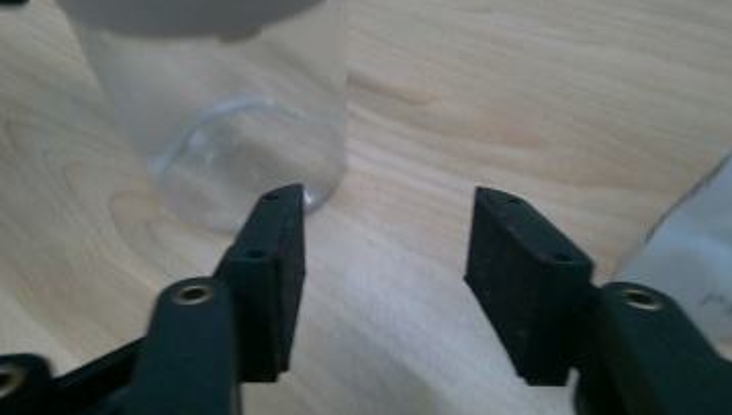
[request] Does the camera see the spot at pixel column 555, row 82 from a shorter distance than the spot at pixel column 252, row 391?
[reply] no
[request] Which is nearer to the camera, would you say: the spot at pixel column 383, row 99 or the spot at pixel column 154, row 129?
[reply] the spot at pixel column 154, row 129
[request] What is the direct line distance between the spot at pixel column 555, row 82 and the spot at pixel column 610, row 195? A rough figure will do.
[reply] around 3 inches
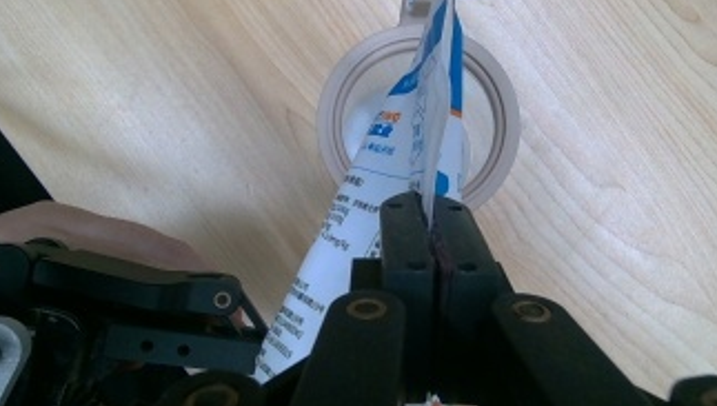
[request] Does the camera see the spot at pixel column 322, row 356 from a shorter distance than the spot at pixel column 3, row 105?
[reply] yes
[request] Which is nearer to the camera, would you say: the spot at pixel column 342, row 116 or the spot at pixel column 576, row 5?
[reply] the spot at pixel column 342, row 116
[request] What is the direct line distance between the spot at pixel column 322, row 356 and the spot at pixel column 3, row 105? A rough figure will do.
[reply] around 12 inches
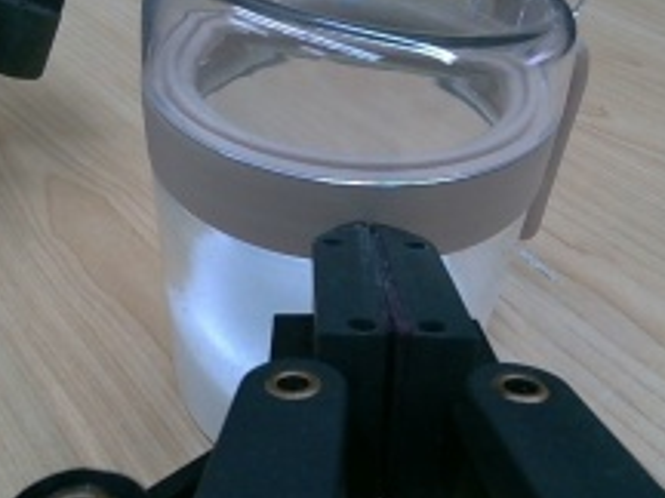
[request] Does the camera see the spot at pixel column 78, row 428 from a shorter distance than the spot at pixel column 537, row 413?
[reply] no
[request] Which is nearer to the camera, would you say: the spot at pixel column 50, row 355 or the spot at pixel column 189, row 127?
[reply] the spot at pixel column 189, row 127
[request] What is the direct line distance between the spot at pixel column 608, row 195 and the spot at pixel column 78, row 428? A rough figure will do.
[reply] around 8 inches
